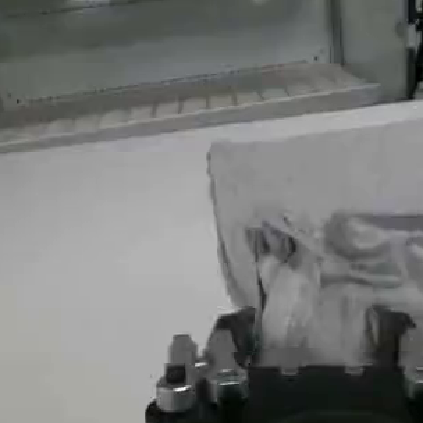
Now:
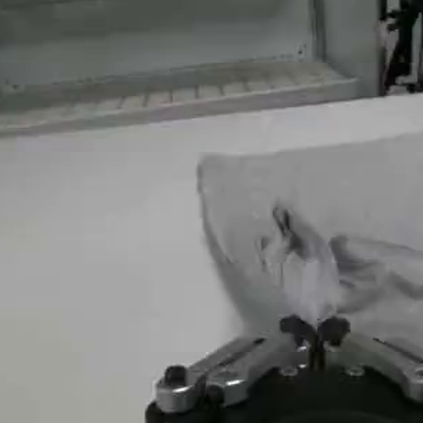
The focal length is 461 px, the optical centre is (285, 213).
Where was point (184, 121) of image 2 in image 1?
[197, 133]
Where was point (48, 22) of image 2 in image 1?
[51, 33]
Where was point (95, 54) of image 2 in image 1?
[101, 66]
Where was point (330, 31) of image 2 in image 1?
[349, 34]
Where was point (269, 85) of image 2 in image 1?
[285, 93]
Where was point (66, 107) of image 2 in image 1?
[69, 121]
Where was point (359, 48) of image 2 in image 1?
[383, 50]
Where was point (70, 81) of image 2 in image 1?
[75, 94]
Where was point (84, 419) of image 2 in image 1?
out of view
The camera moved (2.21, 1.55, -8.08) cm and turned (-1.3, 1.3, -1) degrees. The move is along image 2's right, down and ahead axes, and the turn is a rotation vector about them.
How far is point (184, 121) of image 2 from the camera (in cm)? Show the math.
In image 1: (197, 133)
Lens distortion: small
Corrected for the turn = (197, 133) rotated by (1.3, -1.3, 1) degrees = (187, 120)
Shift in x = 187 − 184 = 3 px, too small to triangulate
Estimated depth ≈ 65.9 cm
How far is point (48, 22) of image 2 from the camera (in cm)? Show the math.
In image 1: (51, 33)
Lens distortion: small
Corrected for the turn = (51, 33) rotated by (1.3, -1.3, 1) degrees = (39, 14)
Shift in x = 39 − 48 = -9 px, too small to triangulate
Estimated depth ≈ 119.2 cm
